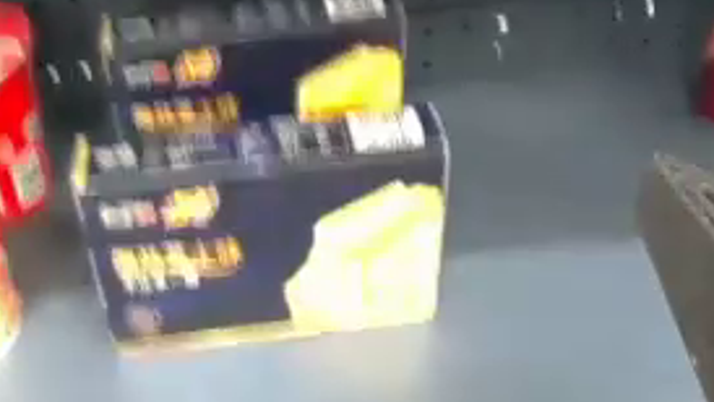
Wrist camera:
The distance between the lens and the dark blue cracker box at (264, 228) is 366 mm.
